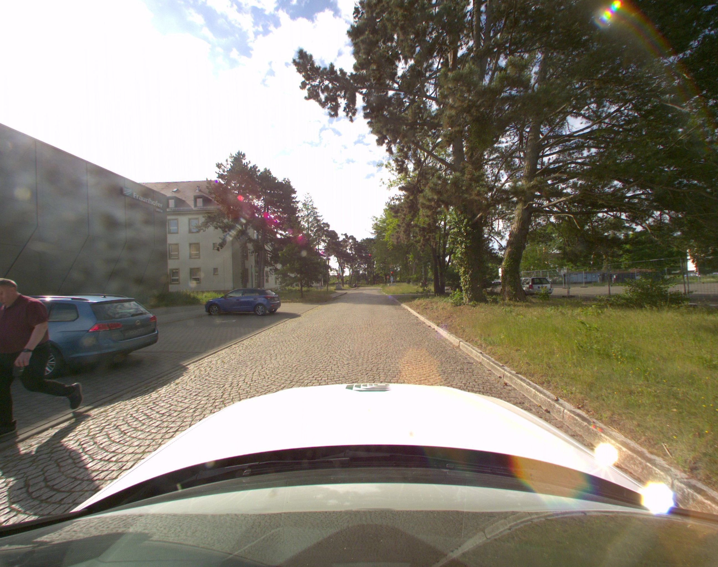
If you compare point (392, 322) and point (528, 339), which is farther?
point (392, 322)

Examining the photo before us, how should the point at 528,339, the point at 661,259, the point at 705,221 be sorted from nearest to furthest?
the point at 528,339, the point at 705,221, the point at 661,259

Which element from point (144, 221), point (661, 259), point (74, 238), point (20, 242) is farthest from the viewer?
point (144, 221)

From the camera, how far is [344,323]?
10323 millimetres

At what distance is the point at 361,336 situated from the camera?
7.67 m

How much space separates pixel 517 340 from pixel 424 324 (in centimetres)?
461

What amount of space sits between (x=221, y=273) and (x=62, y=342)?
122 ft

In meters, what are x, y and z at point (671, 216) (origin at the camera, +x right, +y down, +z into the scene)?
(9.25, -1.95, 8.07)

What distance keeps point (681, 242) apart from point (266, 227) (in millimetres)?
35552

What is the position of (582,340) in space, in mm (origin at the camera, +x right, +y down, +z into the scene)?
(3845, 1016, 4722)

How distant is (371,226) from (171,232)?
110 feet

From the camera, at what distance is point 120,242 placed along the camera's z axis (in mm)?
20480

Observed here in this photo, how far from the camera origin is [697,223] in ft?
25.0

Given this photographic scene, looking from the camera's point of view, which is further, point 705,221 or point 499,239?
point 499,239

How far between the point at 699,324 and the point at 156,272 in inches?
1233

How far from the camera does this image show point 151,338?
603cm

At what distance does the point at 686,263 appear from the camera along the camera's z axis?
10892 millimetres

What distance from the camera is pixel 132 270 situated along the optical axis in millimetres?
21517

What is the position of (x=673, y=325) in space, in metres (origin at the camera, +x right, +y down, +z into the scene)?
(6.55, 0.91, 5.69)

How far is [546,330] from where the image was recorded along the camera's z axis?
5415 millimetres

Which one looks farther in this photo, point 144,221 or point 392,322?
point 144,221

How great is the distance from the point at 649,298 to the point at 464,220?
25.3ft

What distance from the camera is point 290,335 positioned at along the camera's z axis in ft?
27.4
